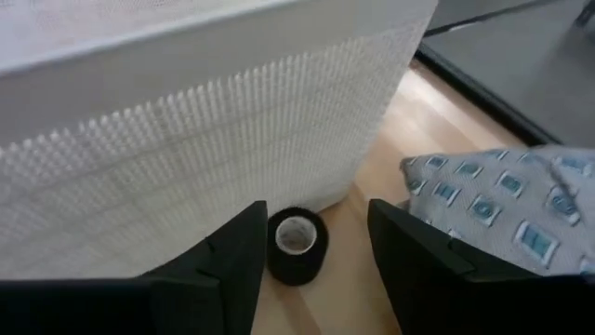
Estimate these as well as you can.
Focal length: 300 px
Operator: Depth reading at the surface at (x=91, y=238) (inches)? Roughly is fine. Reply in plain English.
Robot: In this image, the depth of the surface at (x=91, y=238) is roughly 6 inches.
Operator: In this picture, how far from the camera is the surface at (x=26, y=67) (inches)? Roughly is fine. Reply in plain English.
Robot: The depth of the surface at (x=26, y=67) is 3 inches.
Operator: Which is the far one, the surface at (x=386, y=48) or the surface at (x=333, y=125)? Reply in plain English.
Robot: Of the surface at (x=386, y=48) and the surface at (x=333, y=125), the one sitting further away is the surface at (x=333, y=125).
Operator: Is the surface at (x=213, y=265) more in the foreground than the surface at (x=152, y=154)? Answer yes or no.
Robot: Yes
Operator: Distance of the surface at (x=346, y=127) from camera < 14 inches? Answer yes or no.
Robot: Yes
